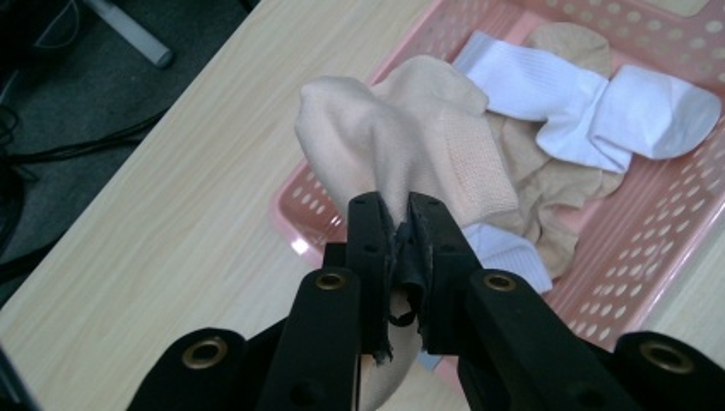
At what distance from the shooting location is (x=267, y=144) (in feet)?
1.170

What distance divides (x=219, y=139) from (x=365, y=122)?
0.933 feet

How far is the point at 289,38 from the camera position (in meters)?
0.382

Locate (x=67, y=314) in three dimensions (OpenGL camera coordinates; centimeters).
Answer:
(-28.7, -10.6, -35.9)

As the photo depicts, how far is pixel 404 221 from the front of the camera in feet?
0.334

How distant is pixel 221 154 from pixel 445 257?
13.10 inches

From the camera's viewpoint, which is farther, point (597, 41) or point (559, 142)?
point (597, 41)

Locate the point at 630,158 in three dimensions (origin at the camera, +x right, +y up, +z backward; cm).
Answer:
(19.5, 3.4, -26.8)

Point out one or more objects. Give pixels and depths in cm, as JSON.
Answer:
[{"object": "soft beige cotton sock", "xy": [402, 139], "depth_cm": 12.2}]

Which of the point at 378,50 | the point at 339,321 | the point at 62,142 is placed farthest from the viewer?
the point at 62,142

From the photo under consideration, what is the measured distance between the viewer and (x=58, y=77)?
1315 mm

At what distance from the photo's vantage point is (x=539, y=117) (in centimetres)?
27.3

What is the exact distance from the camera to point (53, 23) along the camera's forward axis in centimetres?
132.0

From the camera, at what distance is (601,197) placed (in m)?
0.276

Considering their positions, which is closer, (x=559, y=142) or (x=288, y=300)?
(x=559, y=142)

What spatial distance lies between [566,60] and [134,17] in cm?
149.2

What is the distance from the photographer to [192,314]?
1.087 feet
